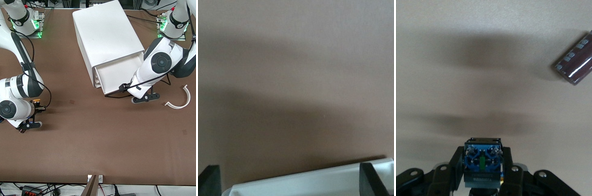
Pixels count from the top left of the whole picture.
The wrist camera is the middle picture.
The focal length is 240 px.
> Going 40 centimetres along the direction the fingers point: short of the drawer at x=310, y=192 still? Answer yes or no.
no
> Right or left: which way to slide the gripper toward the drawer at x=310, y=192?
Right, I think.
